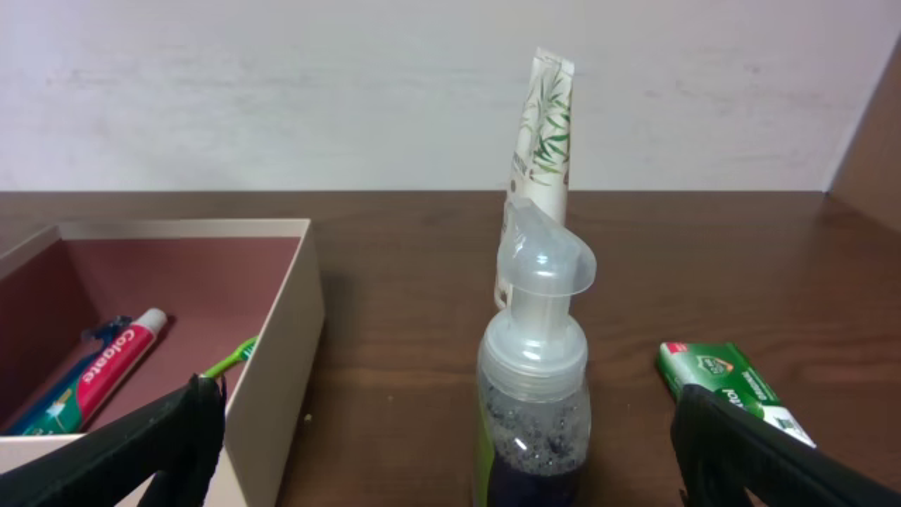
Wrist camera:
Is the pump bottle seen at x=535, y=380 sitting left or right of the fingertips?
right
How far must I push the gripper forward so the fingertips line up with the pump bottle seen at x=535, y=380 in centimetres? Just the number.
5.7
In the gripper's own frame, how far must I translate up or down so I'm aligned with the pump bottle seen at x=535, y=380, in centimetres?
down 3.8
